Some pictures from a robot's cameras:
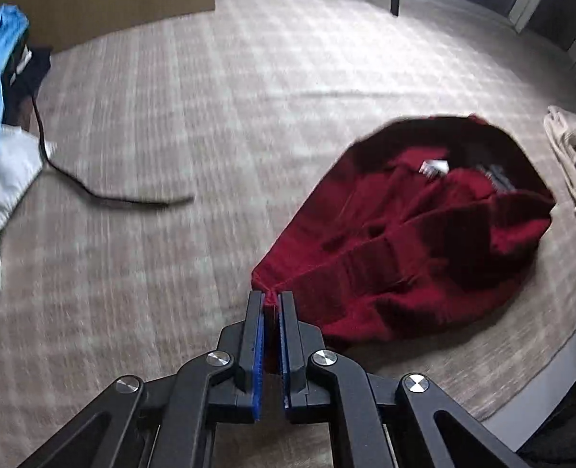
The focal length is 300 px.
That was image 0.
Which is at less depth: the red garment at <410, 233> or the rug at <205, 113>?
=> The red garment.
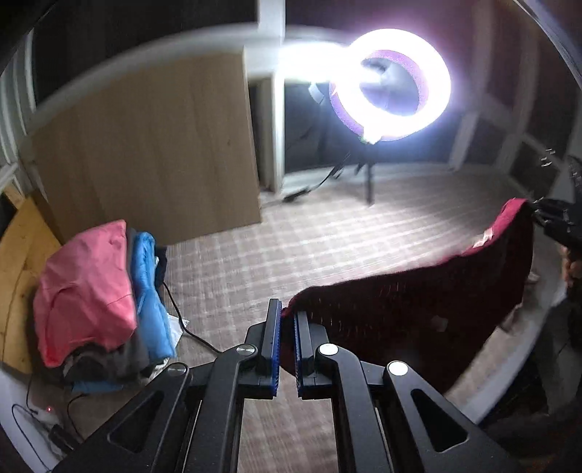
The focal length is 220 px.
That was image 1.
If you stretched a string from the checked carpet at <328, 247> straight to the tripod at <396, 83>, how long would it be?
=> About 49.2cm.
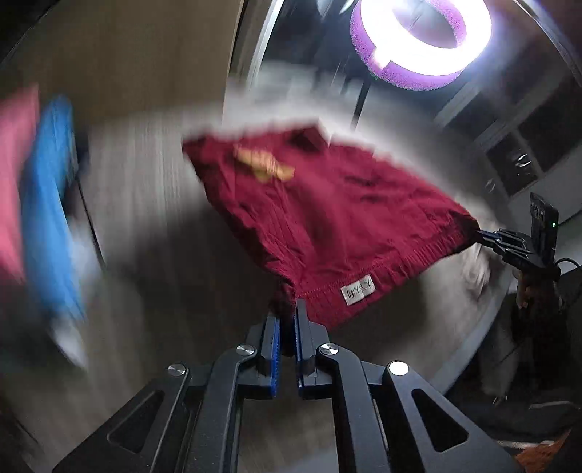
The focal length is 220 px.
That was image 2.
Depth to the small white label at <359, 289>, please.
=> About 13.7cm.
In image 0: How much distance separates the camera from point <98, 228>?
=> About 19.6cm.
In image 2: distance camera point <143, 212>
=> About 20.4cm.
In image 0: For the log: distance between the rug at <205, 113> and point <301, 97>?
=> About 9.5cm.
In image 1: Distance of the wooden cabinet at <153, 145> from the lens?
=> About 37.6cm.
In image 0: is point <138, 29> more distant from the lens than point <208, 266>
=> Yes.
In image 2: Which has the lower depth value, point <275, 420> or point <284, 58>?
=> Point <275, 420>.
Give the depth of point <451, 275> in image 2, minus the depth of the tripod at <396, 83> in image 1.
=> -11.2cm.
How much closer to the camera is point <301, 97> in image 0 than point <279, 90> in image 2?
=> 7.5cm.
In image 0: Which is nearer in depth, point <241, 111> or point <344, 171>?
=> Point <344, 171>.
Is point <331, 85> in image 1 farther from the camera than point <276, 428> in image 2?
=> Yes.
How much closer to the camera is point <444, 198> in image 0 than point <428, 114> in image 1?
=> 20.3cm.
